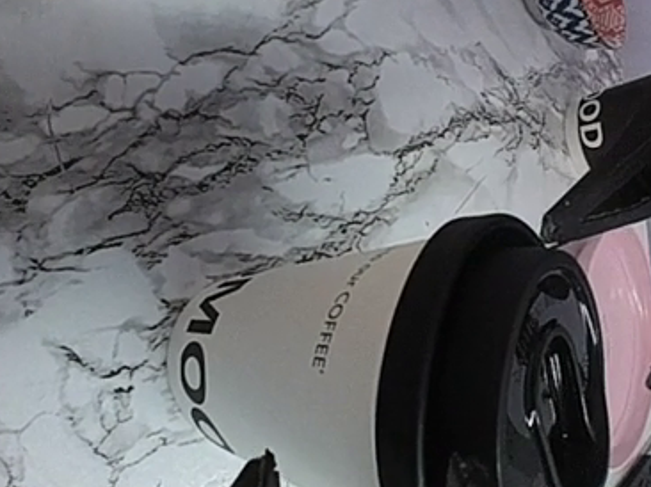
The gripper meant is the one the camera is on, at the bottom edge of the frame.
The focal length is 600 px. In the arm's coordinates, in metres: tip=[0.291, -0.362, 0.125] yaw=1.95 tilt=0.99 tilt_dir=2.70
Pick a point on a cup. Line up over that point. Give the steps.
Cup: pixel (369, 367)
Spot straight below the gripper: (94, 389)
Error right in the picture ≈ 0.013 m
Error up in the picture ≈ 0.020 m
Picture right, in the arm's axes = (cos(yaw), sin(yaw)) = (cos(1.95), sin(1.95)) = (-0.370, 0.929)
Picture up, in the arm's axes = (-sin(yaw), cos(yaw)) = (-0.929, -0.370)
Move = error right * picture right + error up * picture up = 0.013 * (-0.370, 0.929) + 0.020 * (-0.929, -0.370) = (-0.023, 0.005) m
Target = tip + move = (0.291, -0.362) + (-0.023, 0.005) = (0.268, -0.357) m
Length of the move = sqrt((-0.023)^2 + 0.005^2) = 0.024 m
Lined up before the move (within 0.02 m)? 0.024 >= 0.02, so no
